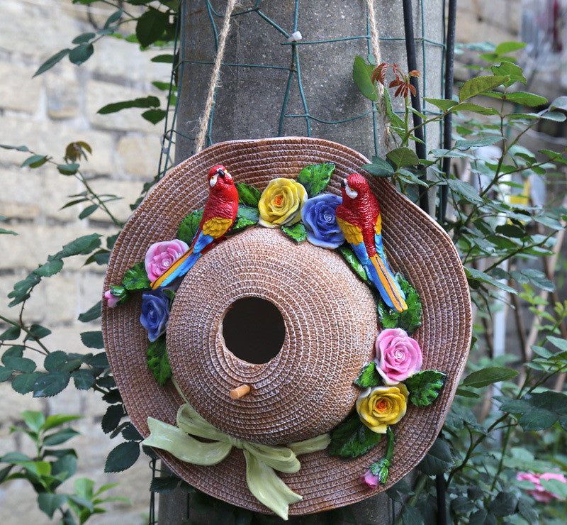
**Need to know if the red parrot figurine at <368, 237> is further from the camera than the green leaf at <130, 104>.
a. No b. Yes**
a

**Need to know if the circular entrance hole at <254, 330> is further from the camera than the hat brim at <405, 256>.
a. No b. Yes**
b

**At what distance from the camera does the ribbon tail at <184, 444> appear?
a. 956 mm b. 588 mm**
b

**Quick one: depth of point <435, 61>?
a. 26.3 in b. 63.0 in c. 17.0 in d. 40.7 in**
a

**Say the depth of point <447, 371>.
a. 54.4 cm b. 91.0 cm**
a

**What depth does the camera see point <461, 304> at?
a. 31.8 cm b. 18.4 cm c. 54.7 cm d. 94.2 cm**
c

